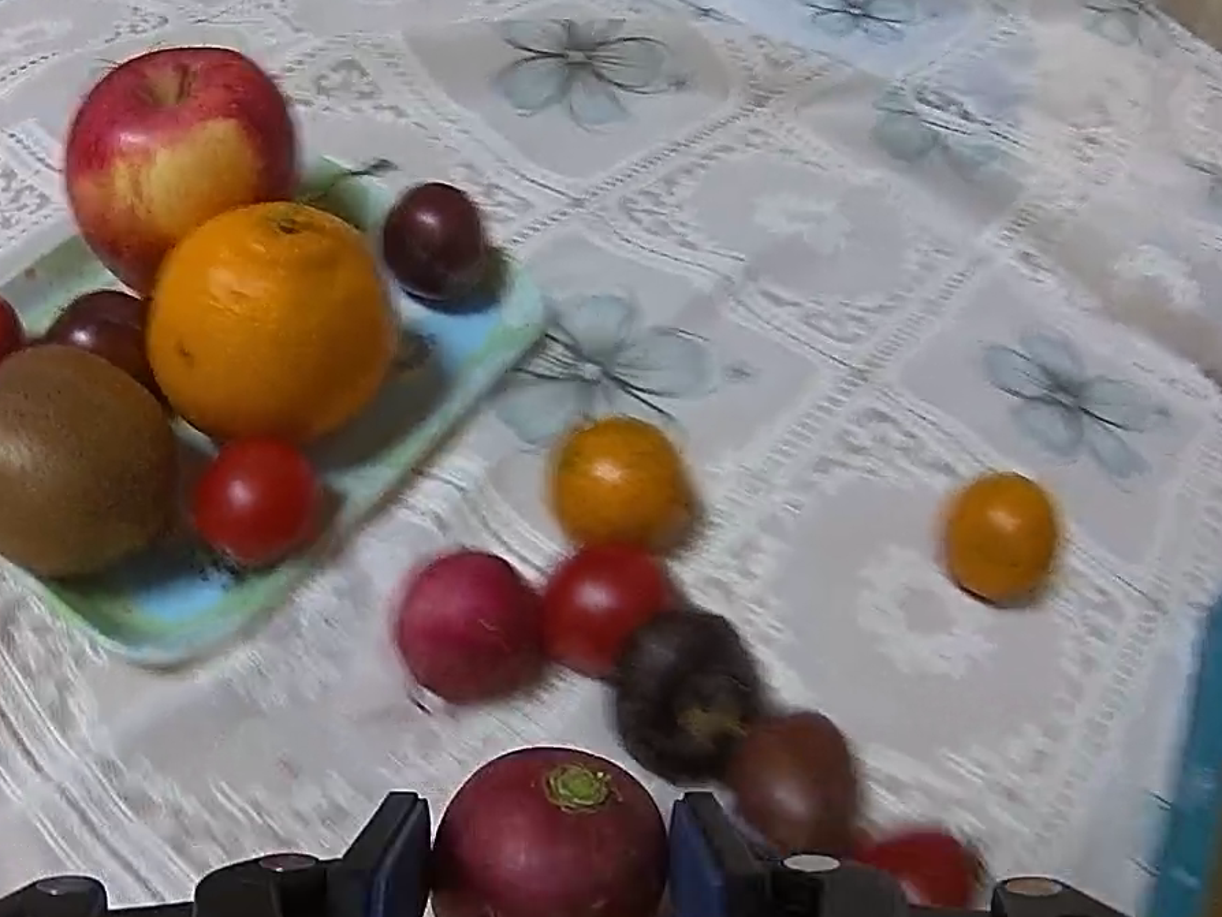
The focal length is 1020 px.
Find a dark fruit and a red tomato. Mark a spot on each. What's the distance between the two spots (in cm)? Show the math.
Dark fruit: at (686, 694), depth ~ 23.2 cm
Red tomato: at (607, 606), depth ~ 24.5 cm
Difference across the image ~ 2.7 cm
Depth difference = 24.5 - 23.2 = 1.3 cm
Total distance = sqrt(difference across the image**2 + depth difference**2) = sqrt(2.7**2 + 1.3**2) = 3.0 cm
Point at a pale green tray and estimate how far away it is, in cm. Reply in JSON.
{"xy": [222, 592], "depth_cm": 25.1}
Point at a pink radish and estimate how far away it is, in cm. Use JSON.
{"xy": [470, 626], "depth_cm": 23.3}
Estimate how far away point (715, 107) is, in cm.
41.7
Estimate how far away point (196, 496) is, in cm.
24.3
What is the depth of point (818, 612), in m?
0.276
